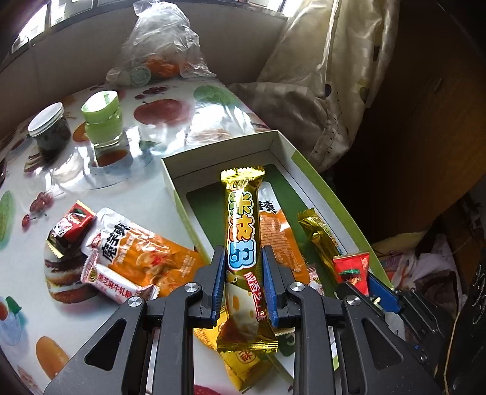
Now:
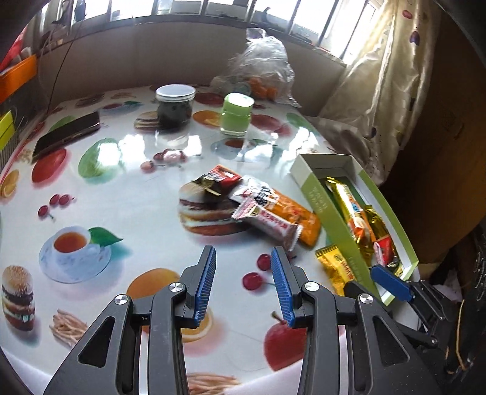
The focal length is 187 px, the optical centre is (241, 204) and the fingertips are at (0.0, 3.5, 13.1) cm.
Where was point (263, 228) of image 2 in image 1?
[108, 295]
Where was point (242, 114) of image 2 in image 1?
[103, 119]
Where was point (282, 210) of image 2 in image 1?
[135, 261]
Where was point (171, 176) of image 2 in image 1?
[40, 230]
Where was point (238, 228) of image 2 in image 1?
[91, 292]
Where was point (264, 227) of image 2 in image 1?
[107, 295]
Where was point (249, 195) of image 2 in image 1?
[97, 245]
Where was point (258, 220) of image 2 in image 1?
[98, 288]
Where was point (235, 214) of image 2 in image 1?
[82, 276]
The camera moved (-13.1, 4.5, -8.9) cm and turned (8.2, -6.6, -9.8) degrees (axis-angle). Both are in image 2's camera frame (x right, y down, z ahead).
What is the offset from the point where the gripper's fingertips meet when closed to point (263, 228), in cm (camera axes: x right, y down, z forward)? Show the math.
Same point in image 1: (108, 295)
Lens distortion: too large to triangulate
Estimated depth: about 20.1 cm
Right of the camera = (x - centre x) * depth / focal length = (263 - 241) * 20.1 / 187 = 2.4 cm
Down from the camera = (y - centre y) * depth / focal length = (228 - 204) * 20.1 / 187 = 2.6 cm
From the fingertips = (right, down, depth) - fingertips = (2.4, 2.6, 20.1) - (0.0, 3.5, 13.1) = (2.4, -0.9, 7.0) cm
Between the fingers? no
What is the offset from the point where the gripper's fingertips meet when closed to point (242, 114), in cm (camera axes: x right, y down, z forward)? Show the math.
Same point in image 1: (103, 119)
Lens distortion: too large to triangulate
Estimated depth: about 28.2 cm
Right of the camera: about 0.2 cm
Down from the camera: about -14.7 cm
From the fingertips = (right, down, depth) - fingertips = (0.2, -14.7, 28.2) - (0.0, 3.5, 13.1) = (0.2, -18.2, 15.1) cm
Between the fingers? no
